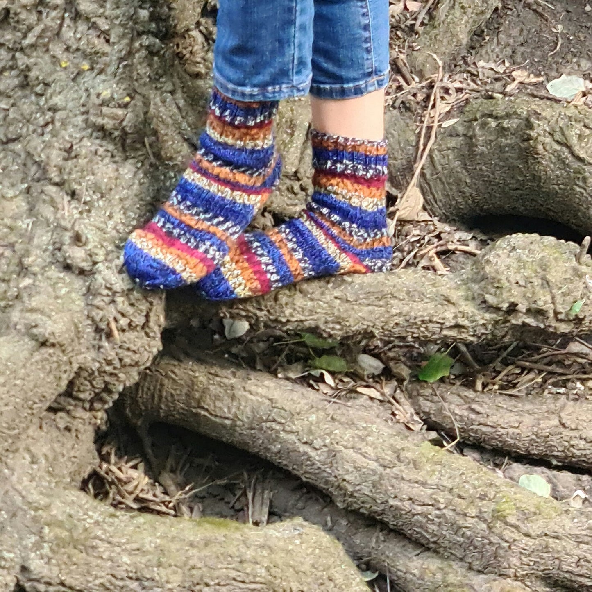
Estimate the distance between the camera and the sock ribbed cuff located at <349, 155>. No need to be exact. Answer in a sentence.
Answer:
Looking through the camera, the sock ribbed cuff located at <349, 155> is about 121 cm away.
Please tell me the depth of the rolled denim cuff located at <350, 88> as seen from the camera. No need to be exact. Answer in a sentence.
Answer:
Relative to the camera, the rolled denim cuff located at <350, 88> sits at a depth of 117 cm.
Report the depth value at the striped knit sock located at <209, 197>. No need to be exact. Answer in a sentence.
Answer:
The striped knit sock located at <209, 197> is at a depth of 114 cm.
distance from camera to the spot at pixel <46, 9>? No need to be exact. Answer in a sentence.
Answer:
The camera sees the spot at pixel <46, 9> at a depth of 113 cm.
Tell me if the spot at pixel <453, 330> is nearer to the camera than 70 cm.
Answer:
Nope
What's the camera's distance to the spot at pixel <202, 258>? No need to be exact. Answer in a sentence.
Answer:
The spot at pixel <202, 258> lies at roughly 113 cm from the camera.
